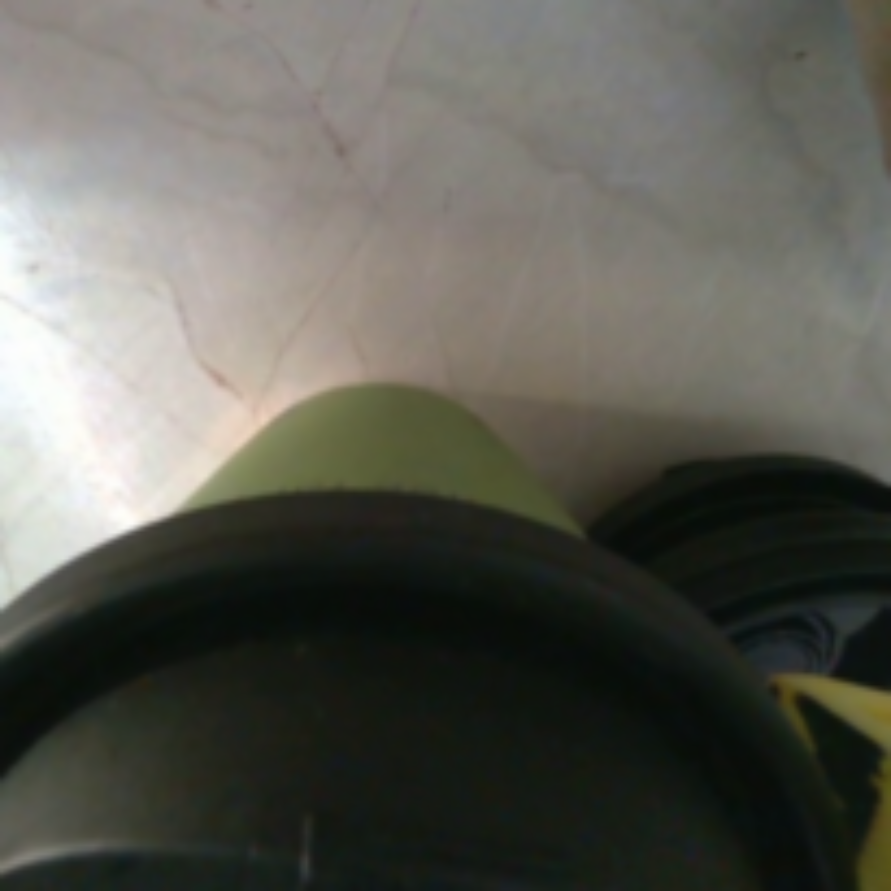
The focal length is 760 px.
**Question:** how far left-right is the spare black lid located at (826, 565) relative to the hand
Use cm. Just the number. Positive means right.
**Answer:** +7.1

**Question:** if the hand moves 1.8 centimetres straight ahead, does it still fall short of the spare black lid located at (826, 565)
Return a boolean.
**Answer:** True

